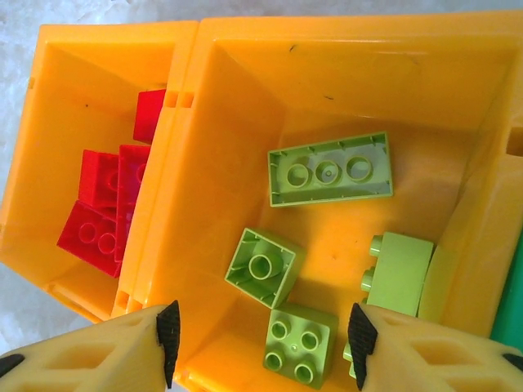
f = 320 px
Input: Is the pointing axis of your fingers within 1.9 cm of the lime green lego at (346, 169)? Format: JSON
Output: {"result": false}
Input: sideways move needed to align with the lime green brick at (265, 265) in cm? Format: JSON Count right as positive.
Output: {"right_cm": 0.2}
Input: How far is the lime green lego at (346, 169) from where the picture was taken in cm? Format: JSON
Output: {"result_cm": 16.2}
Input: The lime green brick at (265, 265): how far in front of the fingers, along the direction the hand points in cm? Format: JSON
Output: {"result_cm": 7.3}
